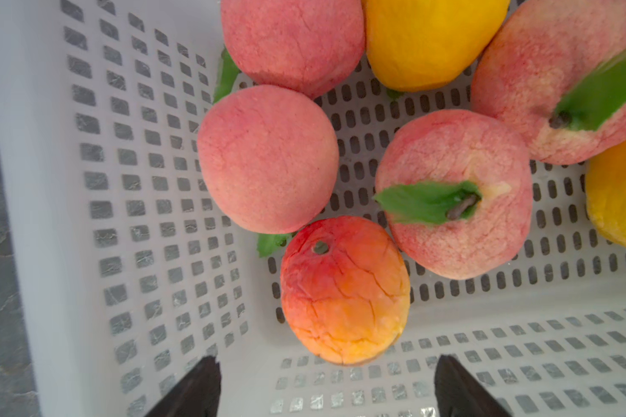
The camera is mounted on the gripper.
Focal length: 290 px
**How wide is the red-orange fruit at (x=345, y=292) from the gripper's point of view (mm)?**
60

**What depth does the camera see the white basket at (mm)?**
96

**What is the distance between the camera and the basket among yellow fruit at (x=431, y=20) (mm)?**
119

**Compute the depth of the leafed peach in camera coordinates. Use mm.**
117

